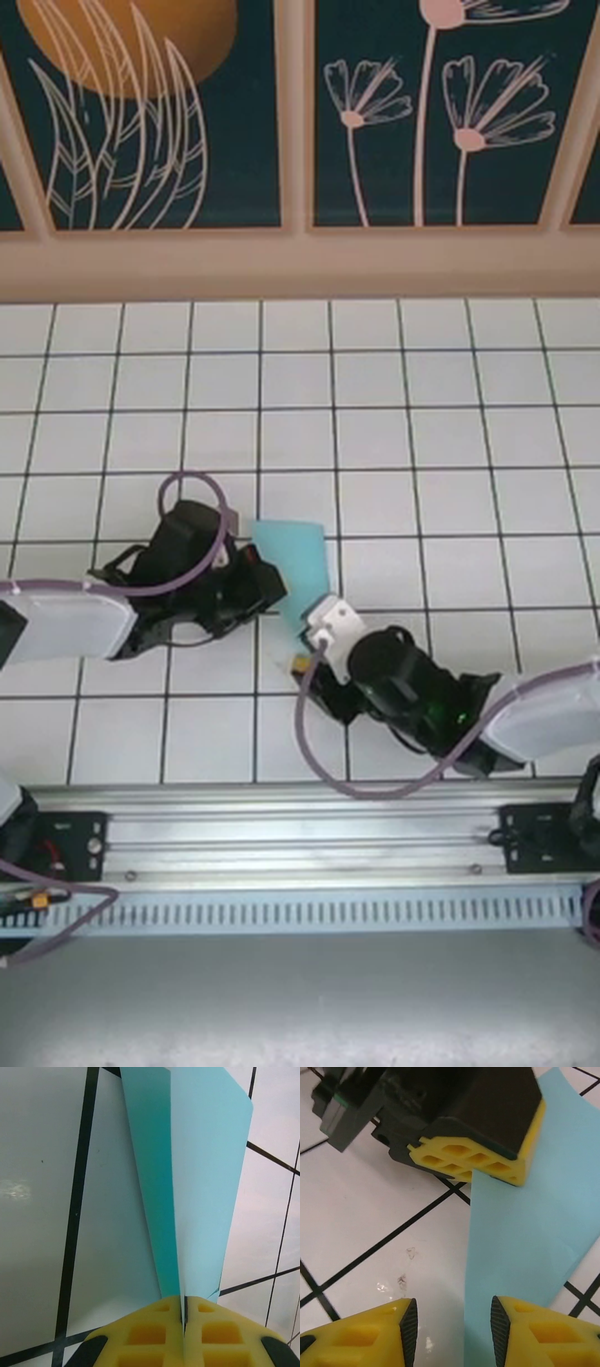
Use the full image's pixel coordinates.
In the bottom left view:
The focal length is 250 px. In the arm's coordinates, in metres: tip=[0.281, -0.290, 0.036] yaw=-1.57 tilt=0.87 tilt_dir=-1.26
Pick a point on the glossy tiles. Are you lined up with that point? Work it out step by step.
Glossy tiles: at (6, 1188)
Going straight down, the gripper lands at: (138, 1285)
Gap right in the image ≈ -0.044 m
Gap up in the image ≈ 0.047 m
Image right, in the arm's axes = (cos(yaw), sin(yaw)) = (cos(-1.57), sin(-1.57)) = (0.001, -1.000)
Image up, in the arm's axes = (-sin(yaw), cos(yaw)) = (1.000, 0.001)
Move = gap right × image right + gap up × image up = -0.044 × (0.001, -1.000) + 0.047 × (1.000, 0.001) = (0.047, 0.044) m
New position = tip + move = (0.281, -0.290) + (0.047, 0.044) = (0.328, -0.246) m
Length of the move = √(0.047² + 0.044²) = 0.064 m
Lined up (within 0.02 m)? 0.064 ≥ 0.02, so no
